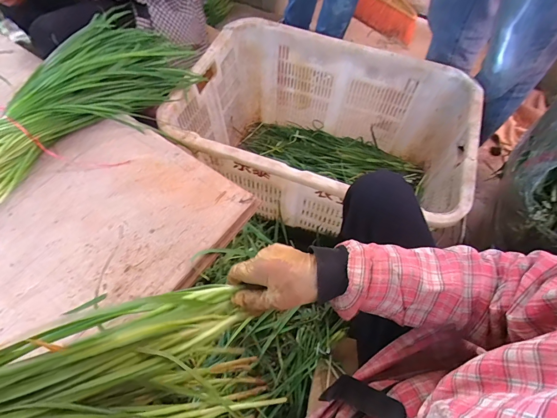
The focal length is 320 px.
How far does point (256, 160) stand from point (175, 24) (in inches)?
20.85

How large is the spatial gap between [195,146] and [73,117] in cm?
21.7

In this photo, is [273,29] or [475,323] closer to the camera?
[475,323]

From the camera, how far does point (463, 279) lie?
357mm

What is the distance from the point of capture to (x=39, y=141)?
1.844ft

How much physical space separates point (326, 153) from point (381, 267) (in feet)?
2.27

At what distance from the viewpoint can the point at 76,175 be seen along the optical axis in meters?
0.57

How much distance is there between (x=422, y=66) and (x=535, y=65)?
0.24m

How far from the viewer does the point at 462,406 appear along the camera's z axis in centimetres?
25.4

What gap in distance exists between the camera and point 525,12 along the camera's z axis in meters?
0.56

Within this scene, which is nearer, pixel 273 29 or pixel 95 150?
pixel 95 150

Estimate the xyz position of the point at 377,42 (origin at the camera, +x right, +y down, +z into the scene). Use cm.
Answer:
(47.0, -79.2, 153.8)

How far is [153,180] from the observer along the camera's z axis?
57.4 centimetres

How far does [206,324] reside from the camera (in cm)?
34.1

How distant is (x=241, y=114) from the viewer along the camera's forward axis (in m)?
1.08

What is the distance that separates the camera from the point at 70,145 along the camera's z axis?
0.61 metres

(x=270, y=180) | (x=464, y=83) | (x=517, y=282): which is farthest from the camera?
(x=464, y=83)

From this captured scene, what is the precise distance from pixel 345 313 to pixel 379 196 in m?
0.20

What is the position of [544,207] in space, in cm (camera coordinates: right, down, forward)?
(45.5, -0.2, 55.4)

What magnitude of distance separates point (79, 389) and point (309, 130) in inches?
38.36

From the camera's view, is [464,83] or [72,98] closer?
[72,98]

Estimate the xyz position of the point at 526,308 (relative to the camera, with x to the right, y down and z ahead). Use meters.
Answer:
(0.228, 0.092, 0.299)

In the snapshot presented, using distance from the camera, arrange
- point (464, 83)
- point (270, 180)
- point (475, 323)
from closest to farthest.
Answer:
point (475, 323), point (270, 180), point (464, 83)
